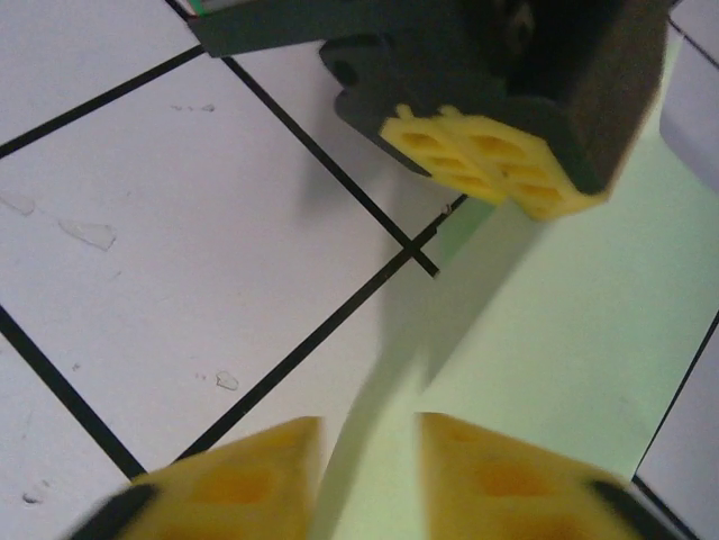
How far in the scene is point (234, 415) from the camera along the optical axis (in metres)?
0.12

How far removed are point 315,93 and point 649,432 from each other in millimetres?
163

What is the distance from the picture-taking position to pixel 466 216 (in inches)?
6.15

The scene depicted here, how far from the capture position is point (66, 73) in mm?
137

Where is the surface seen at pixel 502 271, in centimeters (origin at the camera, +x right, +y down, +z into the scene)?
(4.8, -0.1, 14.8)

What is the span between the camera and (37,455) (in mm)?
105

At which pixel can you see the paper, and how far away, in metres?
[584,338], 0.151 metres

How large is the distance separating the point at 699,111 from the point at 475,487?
0.749 feet

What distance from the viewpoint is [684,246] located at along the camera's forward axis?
0.18 metres

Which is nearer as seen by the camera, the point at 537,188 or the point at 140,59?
the point at 537,188

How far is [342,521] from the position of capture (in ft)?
0.37

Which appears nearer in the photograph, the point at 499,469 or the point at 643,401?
the point at 499,469

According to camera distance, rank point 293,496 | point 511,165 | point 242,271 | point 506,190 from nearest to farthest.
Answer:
point 293,496, point 511,165, point 506,190, point 242,271

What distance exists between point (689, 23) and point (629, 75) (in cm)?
21.0

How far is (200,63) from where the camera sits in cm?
15.0

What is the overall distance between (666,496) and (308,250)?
0.14 metres

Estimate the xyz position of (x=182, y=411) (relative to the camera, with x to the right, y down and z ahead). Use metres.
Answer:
(-0.046, 0.036, 0.116)

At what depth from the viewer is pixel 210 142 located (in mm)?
142
